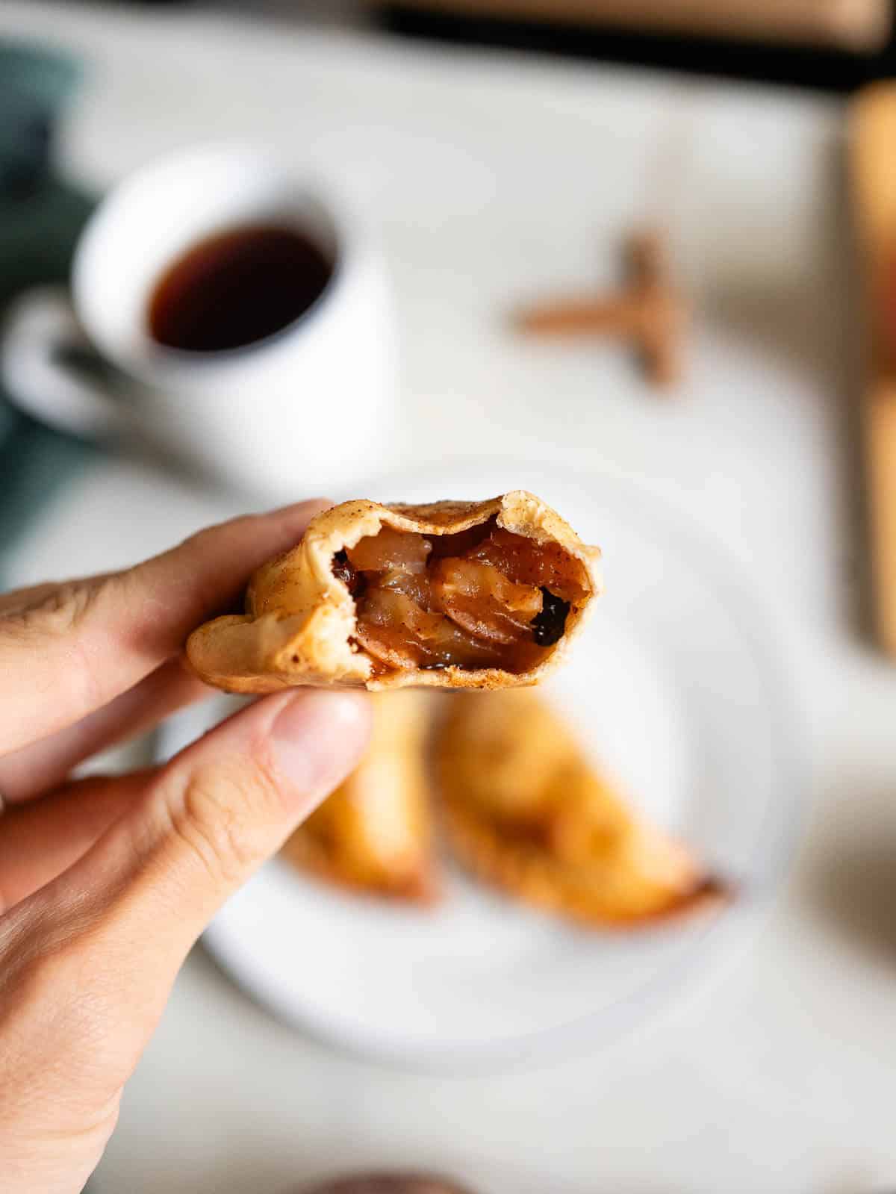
Tell me how long the empanada at pixel (409,601) is, end to end. (Unit: centimetres)
The maximum extent of the empanada at pixel (409,601) is roughly 8.7 centimeters.
Does the white plate at pixel (660,745) measure less than 30 centimeters from side to side? Yes or no?
Yes.
How far into the scene is the empanada at pixel (409,601), counting from the camera (centimetres)?
The empanada at pixel (409,601) has a depth from the camera of 35.4 centimeters.
